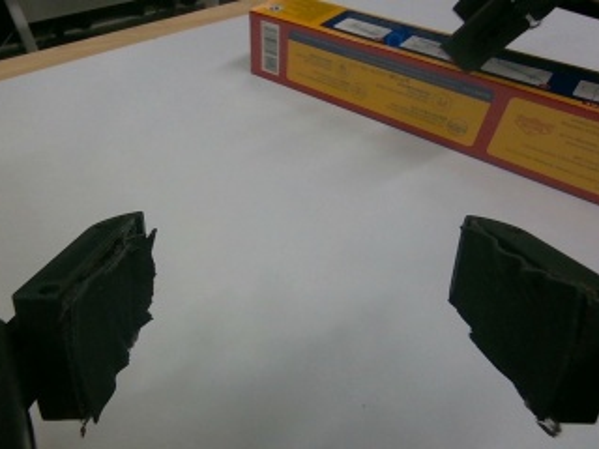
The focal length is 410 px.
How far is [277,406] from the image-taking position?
0.166 m

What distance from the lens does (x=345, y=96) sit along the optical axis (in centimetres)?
31.5

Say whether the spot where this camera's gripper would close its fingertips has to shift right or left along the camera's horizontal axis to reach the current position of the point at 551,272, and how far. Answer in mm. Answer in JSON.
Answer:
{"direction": "right", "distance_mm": 45}

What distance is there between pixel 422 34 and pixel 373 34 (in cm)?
3.4

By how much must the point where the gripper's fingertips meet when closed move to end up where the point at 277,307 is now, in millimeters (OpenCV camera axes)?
(-10, 33, 84)

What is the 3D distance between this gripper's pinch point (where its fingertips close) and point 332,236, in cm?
11.9

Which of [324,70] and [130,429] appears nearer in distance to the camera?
[130,429]

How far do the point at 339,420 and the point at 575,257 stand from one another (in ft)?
0.527

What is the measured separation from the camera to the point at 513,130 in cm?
26.1

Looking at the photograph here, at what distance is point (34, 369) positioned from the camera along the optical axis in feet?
0.210

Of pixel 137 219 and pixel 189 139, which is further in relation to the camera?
pixel 189 139

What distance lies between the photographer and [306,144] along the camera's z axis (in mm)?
289

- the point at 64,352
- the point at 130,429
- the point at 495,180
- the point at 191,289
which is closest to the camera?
the point at 64,352

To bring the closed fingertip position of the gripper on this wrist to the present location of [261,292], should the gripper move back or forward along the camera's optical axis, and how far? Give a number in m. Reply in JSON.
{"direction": "forward", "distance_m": 0.089}

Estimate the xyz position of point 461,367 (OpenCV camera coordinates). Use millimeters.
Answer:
(70, 63, 183)

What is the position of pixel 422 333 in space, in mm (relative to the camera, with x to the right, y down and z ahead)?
(56, 51, 193)

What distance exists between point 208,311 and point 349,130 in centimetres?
17.6

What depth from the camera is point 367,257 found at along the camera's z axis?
223 millimetres

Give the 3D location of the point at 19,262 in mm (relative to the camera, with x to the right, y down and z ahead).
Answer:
(-151, 21, 206)

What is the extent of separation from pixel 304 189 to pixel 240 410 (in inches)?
5.41

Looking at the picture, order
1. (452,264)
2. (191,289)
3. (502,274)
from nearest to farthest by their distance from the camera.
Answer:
(502,274) < (191,289) < (452,264)

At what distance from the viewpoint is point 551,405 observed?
75 mm

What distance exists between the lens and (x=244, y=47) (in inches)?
15.52

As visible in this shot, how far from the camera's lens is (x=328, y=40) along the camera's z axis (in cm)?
29.6

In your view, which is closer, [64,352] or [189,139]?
[64,352]

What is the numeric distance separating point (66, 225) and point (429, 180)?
0.225 meters

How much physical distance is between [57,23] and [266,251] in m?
1.387
